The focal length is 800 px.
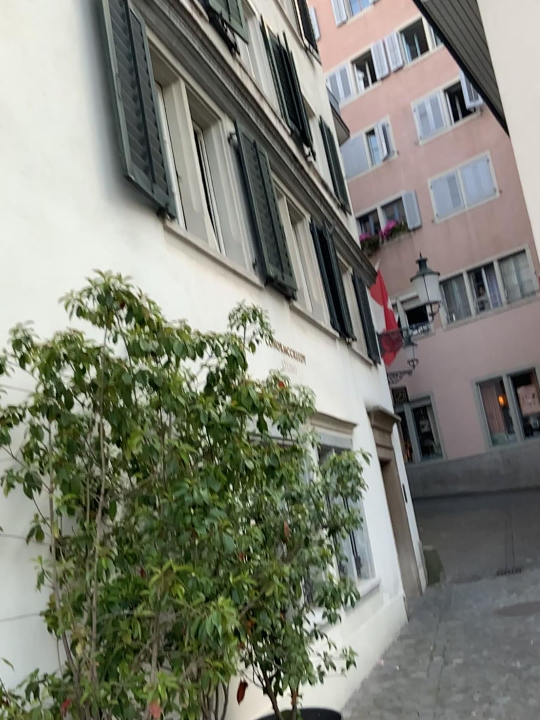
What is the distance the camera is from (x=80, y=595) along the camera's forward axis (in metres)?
2.80

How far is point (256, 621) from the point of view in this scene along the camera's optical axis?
3203 millimetres

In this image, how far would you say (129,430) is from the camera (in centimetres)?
271

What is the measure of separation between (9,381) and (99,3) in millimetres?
2710

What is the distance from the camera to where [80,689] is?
262 centimetres

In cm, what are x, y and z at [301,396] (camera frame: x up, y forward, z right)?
(-15, 334, 13)

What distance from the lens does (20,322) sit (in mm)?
3426

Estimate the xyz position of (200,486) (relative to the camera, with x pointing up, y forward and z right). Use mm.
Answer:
(-427, 2696, -234)

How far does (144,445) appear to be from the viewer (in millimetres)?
2708

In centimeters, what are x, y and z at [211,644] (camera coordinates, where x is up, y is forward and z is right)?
(-91, 254, -19)

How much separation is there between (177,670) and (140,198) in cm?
297

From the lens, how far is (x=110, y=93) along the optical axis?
15.4 feet

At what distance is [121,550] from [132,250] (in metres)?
2.20

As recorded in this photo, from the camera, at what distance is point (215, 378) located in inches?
118

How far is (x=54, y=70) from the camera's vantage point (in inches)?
165
